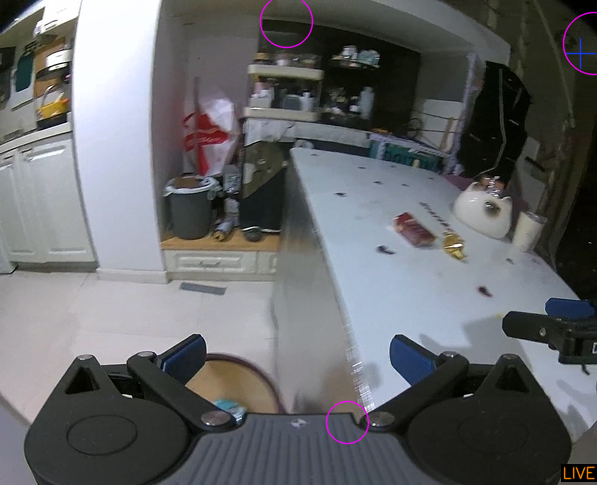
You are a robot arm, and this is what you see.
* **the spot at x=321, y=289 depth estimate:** 16.8 inches
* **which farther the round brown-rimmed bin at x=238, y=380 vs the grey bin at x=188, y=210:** the grey bin
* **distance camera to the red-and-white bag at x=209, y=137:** 47.5 inches
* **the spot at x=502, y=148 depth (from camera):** 40.9 inches
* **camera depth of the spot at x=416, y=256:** 18.1 inches
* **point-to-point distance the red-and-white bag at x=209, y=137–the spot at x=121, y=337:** 40.9 inches
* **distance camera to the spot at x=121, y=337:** 41.7 inches
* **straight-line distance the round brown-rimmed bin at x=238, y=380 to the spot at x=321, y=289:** 11.0 inches
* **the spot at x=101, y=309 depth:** 45.6 inches
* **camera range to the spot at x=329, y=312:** 14.7 inches
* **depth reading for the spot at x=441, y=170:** 47.4 inches
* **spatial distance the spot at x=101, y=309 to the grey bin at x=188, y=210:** 27.1 inches
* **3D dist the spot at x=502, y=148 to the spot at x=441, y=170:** 15.3 inches
